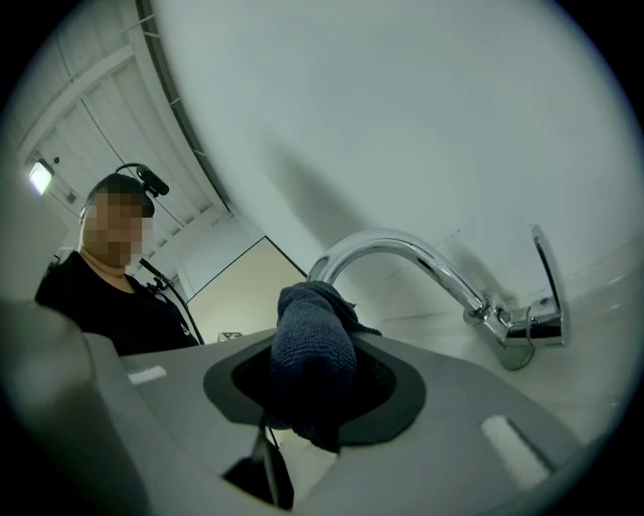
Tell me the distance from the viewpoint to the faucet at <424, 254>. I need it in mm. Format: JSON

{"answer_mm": 120}

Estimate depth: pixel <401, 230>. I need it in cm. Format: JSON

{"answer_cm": 21.4}

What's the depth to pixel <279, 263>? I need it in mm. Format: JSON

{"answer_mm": 1117}

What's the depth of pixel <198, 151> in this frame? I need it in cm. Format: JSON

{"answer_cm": 114.8}

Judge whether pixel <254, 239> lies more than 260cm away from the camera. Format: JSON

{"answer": false}

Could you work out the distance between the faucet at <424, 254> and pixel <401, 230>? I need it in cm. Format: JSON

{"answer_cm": 10.7}

